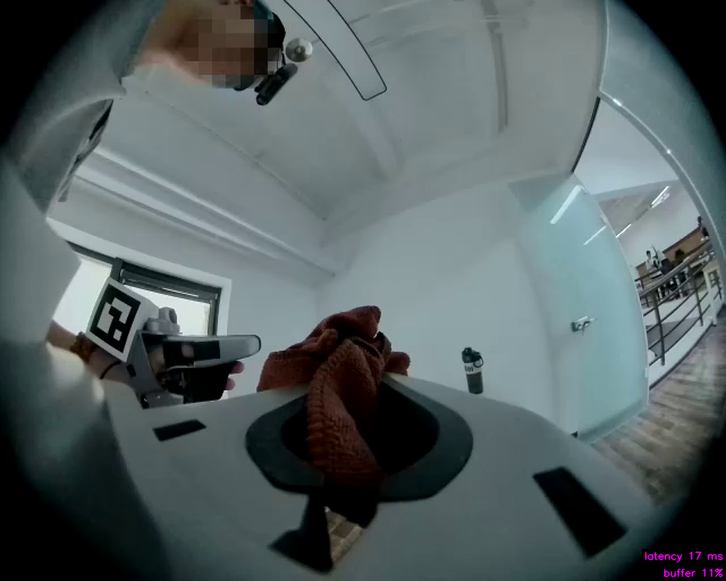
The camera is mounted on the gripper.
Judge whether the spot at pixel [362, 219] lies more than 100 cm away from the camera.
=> yes
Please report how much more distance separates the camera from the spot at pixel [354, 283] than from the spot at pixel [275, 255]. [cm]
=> 49
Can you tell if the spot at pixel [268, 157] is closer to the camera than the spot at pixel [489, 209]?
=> no
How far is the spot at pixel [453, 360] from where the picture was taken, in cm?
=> 120
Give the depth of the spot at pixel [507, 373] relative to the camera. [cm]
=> 97
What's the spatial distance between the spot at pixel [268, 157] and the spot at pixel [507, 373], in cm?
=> 325
